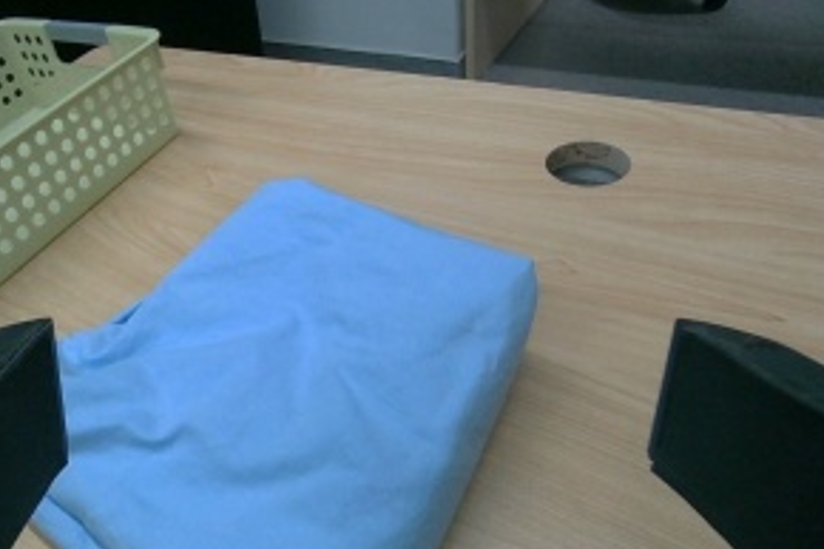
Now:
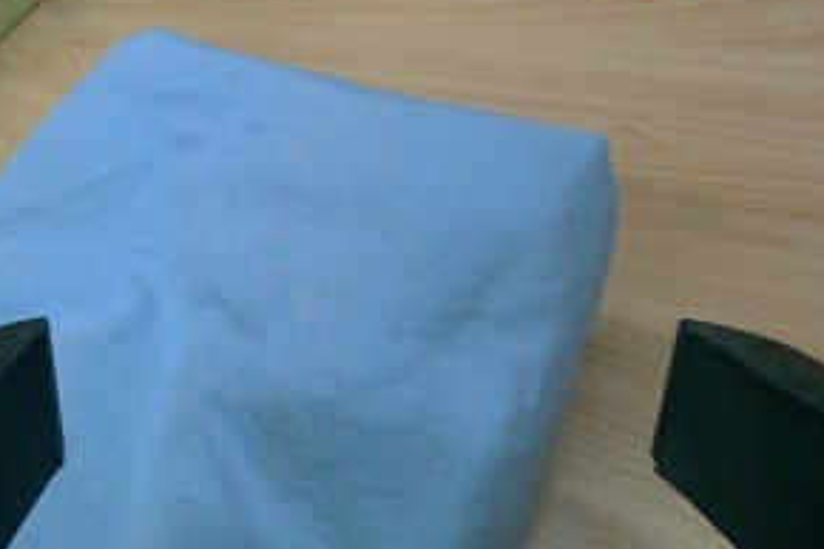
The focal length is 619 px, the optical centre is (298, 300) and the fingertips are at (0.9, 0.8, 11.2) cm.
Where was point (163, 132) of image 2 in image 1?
[305, 234]
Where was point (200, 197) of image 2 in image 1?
[328, 270]
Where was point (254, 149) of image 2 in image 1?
[360, 249]
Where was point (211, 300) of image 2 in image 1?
[334, 321]
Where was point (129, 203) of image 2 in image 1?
[283, 269]
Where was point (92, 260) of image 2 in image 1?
[260, 298]
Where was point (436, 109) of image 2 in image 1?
[455, 239]
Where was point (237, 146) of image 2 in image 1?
[350, 247]
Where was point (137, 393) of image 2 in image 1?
[294, 363]
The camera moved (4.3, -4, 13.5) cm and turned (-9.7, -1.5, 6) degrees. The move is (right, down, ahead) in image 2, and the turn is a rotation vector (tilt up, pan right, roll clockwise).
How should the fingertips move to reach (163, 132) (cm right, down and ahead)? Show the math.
In image 1: (305, 234)
Lens distortion: small
Without the rotation = (305, 234) rotated by (9.7, 1.5, -6) degrees = (309, 124)
Parallax in x = 309 - 163 = 146 px
Pixels from centre = 309 - 298 = 11 px
Depth = (focal length * move right - pixels from centre * move ahead) / parallax = (619 * 4.3 - 11 * 13.5) / 146 = (2661.7 - 148.5) / 146 = 2513.2 / 146 = 17.2 cm
Right of the camera = (x - centre x) * depth / focal length = (163 - 298) * 17.2 / 619 = -3.8 cm
Down from the camera = (y - centre y) * depth / focal length = (132 - 300) * 17.2 / 619 = -4.7 cm
From the fingertips = (right, down, depth) - fingertips = (-3.8, -4.7, 17.2) - (0.9, 0.8, 11.2) = (-4.7, -5.5, 6.0) cm
Between the fingers? no
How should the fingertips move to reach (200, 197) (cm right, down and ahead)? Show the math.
In image 1: (328, 270)
Lens distortion: small
Without the rotation = (328, 270) rotated by (9.7, 1.5, -6) degrees = (336, 159)
Parallax in x = 336 - 200 = 136 px
Pixels from centre = 336 - 298 = 38 px
Depth = (focal length * move right - pixels from centre * move ahead) / parallax = (619 * 4.3 - 38 * 13.5) / 136 = (2661.7 - 513) / 136 = 2148.7 / 136 = 15.8 cm
Right of the camera = (x - centre x) * depth / focal length = (200 - 298) * 15.8 / 619 = -2.5 cm
Down from the camera = (y - centre y) * depth / focal length = (197 - 300) * 15.8 / 619 = -2.6 cm
From the fingertips = (right, down, depth) - fingertips = (-2.5, -2.6, 15.8) - (0.9, 0.8, 11.2) = (-3.4, -3.4, 4.6) cm
Between the fingers? no
